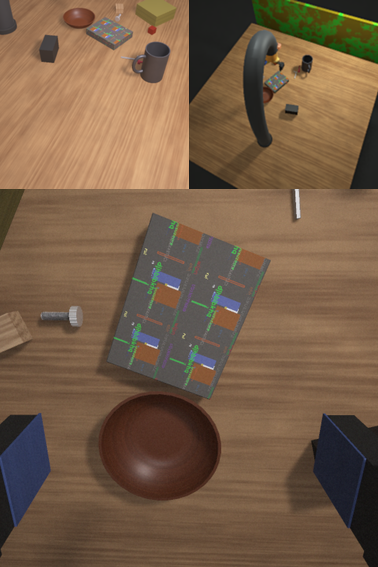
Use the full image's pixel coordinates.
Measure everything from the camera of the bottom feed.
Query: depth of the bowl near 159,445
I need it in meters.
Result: Its depth is about 0.351 meters.
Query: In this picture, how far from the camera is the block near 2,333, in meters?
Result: That's 0.299 meters.
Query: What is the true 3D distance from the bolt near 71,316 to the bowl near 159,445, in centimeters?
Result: My estimate is 16.1 centimeters.
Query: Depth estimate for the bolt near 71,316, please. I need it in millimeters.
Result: Looks like 294 millimeters.
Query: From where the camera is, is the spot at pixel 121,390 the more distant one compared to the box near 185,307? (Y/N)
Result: Y
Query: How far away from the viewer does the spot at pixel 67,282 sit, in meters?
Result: 0.304 meters, roughly.
